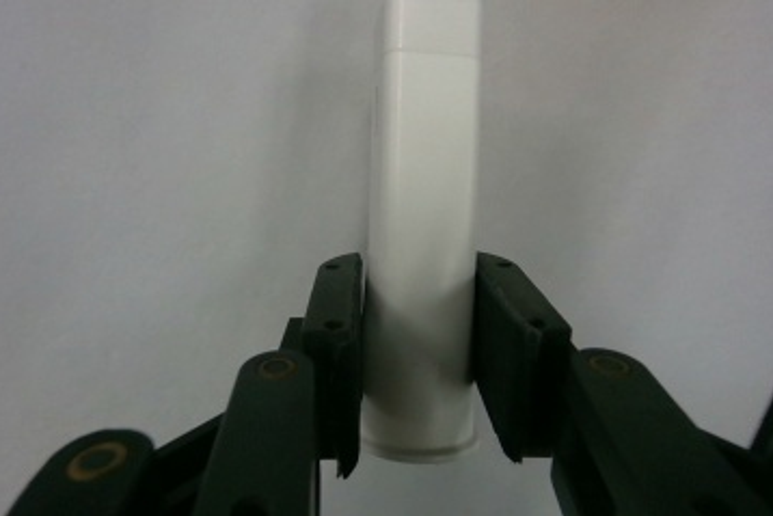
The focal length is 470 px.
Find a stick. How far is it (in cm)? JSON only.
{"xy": [419, 216], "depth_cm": 7.8}
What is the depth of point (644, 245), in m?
0.14
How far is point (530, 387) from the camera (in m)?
0.07
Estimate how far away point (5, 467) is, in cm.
11.6
